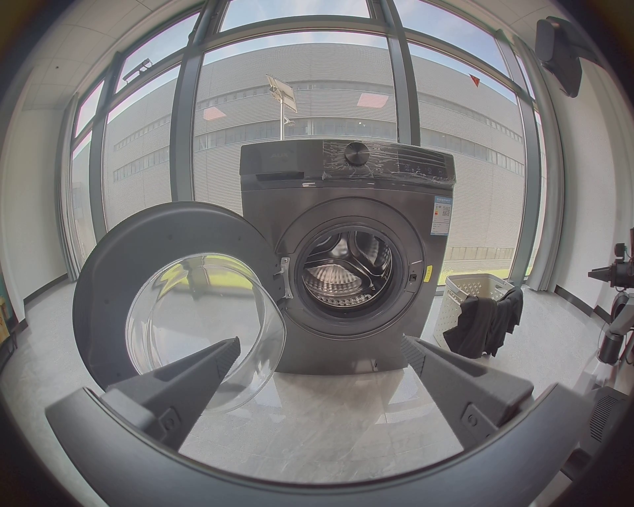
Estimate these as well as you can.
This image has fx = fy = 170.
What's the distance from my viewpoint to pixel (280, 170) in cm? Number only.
38.4
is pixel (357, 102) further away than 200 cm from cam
no
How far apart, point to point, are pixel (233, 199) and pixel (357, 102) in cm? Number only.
102.4
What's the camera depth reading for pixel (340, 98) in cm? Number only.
83.3
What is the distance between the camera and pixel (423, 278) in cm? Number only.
47.5
